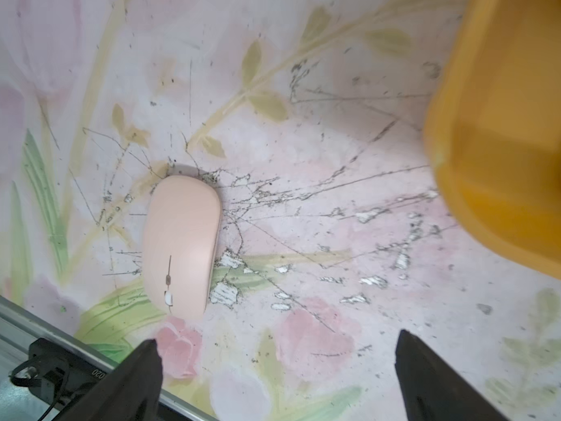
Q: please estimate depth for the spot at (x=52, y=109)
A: 21.7 centimetres
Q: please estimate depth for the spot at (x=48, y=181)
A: 23.7 centimetres
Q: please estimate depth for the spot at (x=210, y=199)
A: 19.1 centimetres
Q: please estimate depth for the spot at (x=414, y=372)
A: 8.6 centimetres
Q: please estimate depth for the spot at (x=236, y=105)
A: 18.2 centimetres
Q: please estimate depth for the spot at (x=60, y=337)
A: 29.0 centimetres
